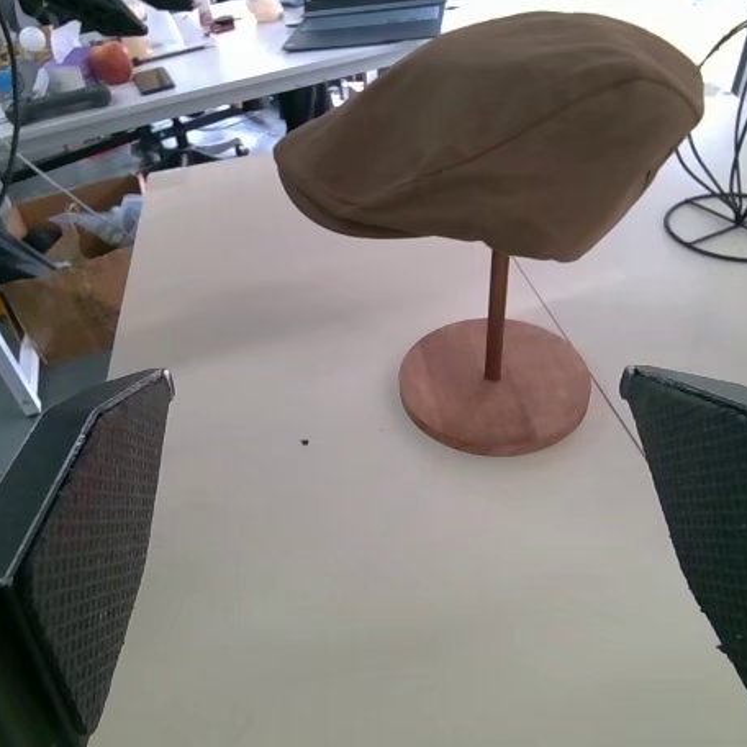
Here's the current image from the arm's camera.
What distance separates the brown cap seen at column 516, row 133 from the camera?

~31.6 centimetres.

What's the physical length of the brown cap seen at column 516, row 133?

~17.8 centimetres.

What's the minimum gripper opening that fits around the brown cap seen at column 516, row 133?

~11.7 centimetres.

